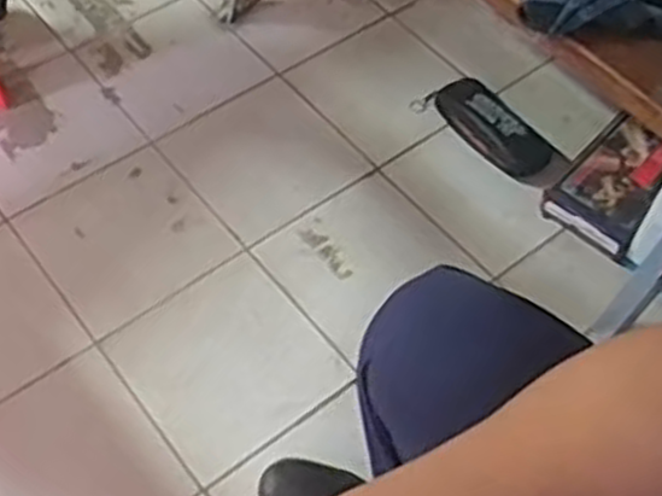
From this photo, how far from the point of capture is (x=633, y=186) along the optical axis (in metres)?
1.072

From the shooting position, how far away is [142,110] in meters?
1.155

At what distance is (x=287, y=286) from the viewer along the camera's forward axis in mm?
1036

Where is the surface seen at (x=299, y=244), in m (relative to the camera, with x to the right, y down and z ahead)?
(-0.036, -0.005, 1.062)

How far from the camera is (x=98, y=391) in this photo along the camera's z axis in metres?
0.954

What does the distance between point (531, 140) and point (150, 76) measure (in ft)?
1.584

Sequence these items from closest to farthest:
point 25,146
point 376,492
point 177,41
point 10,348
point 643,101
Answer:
1. point 376,492
2. point 643,101
3. point 10,348
4. point 25,146
5. point 177,41

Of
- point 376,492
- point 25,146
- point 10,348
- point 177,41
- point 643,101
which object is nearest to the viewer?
point 376,492

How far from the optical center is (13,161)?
3.617 ft

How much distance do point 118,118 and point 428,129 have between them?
384 millimetres

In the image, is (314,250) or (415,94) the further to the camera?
(415,94)

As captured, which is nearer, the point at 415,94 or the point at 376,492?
the point at 376,492

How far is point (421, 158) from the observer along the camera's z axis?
114.1cm

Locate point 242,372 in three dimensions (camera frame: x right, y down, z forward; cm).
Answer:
(-9.1, 12.6, 96.9)

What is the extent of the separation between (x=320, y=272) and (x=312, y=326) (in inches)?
2.73

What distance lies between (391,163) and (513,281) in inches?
8.13

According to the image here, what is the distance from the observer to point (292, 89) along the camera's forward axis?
1.196 metres

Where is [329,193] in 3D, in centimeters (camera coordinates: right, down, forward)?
(-0.2, -6.5, 111.3)

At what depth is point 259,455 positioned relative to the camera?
915 mm

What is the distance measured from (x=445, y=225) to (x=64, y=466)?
49.0cm

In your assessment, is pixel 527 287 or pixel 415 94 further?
pixel 415 94

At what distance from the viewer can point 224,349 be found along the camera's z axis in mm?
985

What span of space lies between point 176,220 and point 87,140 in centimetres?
16.0
